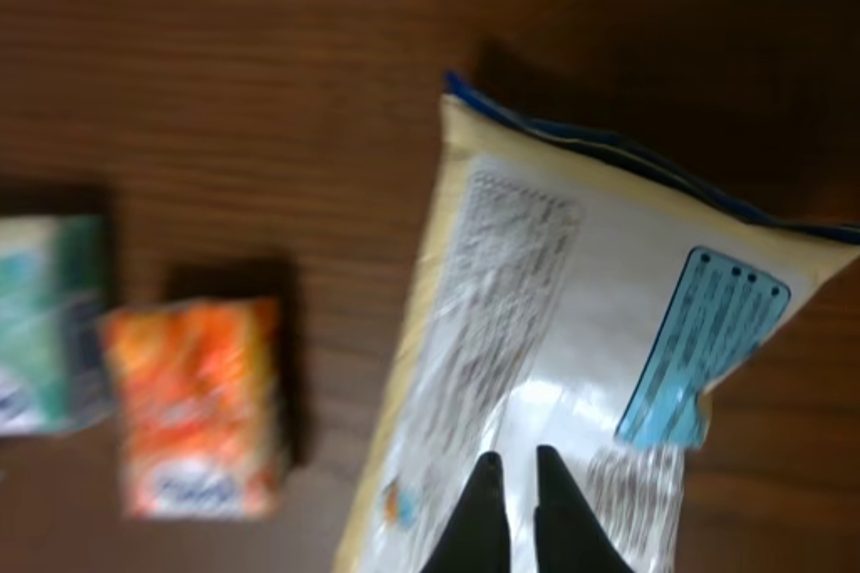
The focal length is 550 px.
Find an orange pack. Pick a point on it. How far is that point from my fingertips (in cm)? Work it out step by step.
Where the fingertips would meet: pixel (505, 498), depth ≈ 9.5 cm
Orange pack: pixel (188, 354), depth ≈ 17.8 cm
Ahead = object depth - fingertip depth = 17.8 - 9.5 = 8.3 cm
Right of the fingertips ≈ -10.5 cm
Down from the fingertips ≈ -1.7 cm
Distance = √(ahead² + right² + down²) = √(8.3² + (-10.5)² + (-1.7)²) = 13.5 cm
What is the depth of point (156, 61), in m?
0.198
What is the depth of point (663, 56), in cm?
19.1
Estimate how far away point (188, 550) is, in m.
0.219
